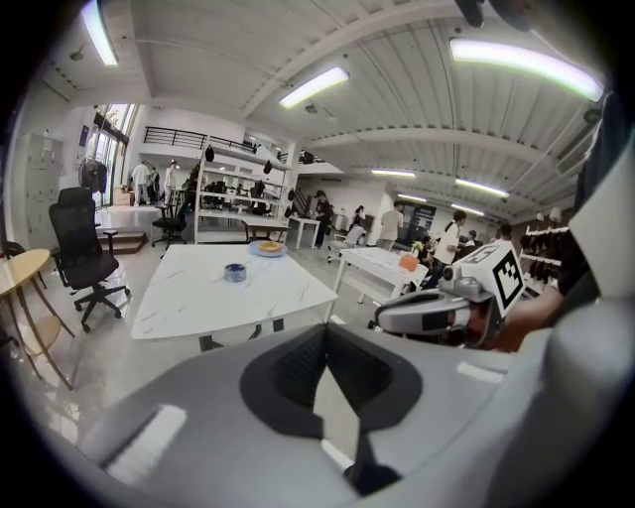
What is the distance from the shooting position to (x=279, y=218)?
148.17 inches

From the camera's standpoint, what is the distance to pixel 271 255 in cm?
85.2

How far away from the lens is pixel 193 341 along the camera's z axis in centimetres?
84.8

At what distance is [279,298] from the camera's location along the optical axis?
527mm

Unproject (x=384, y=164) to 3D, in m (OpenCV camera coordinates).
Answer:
(1.942, -2.668, 3.914)

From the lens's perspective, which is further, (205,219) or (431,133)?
(205,219)

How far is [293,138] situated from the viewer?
320.3 centimetres

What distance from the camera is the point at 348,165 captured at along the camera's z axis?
483.6 cm

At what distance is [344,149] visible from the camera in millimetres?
3678

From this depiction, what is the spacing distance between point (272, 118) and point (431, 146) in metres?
3.431

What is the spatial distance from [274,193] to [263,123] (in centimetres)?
170.1

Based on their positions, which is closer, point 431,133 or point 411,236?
point 431,133

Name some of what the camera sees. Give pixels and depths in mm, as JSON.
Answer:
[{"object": "tape", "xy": [235, 273], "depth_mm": 537}]

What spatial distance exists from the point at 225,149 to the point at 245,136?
801.5 cm

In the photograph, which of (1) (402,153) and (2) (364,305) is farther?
(1) (402,153)

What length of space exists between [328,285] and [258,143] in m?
10.595

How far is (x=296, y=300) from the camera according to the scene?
0.539 m

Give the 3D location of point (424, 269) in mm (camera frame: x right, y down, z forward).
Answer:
(1029, 164, 1300)
